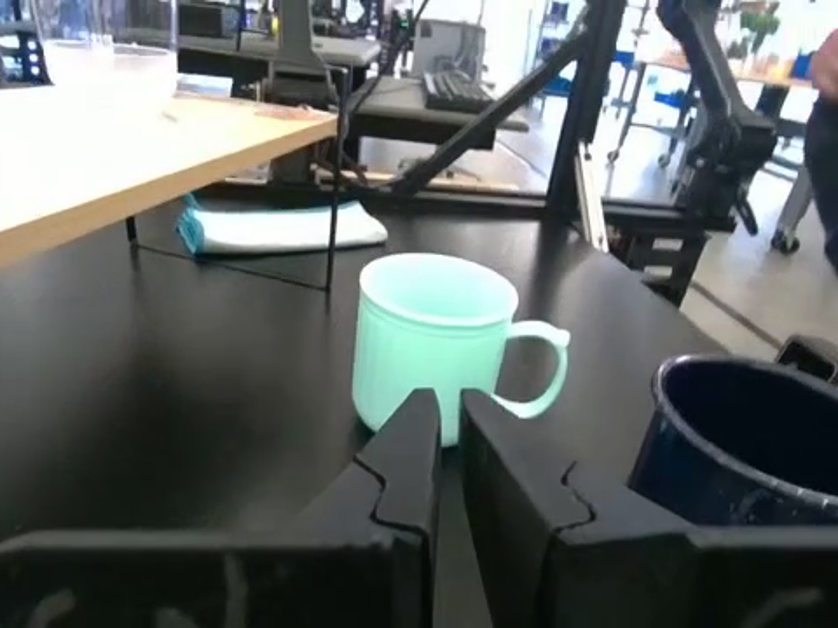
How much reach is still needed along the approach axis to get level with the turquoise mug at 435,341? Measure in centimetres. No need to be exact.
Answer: 16 centimetres
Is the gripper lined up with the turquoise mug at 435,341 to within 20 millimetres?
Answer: nope
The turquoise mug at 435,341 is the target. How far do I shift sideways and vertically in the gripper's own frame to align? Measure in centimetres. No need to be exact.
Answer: 1 centimetre right, 5 centimetres down
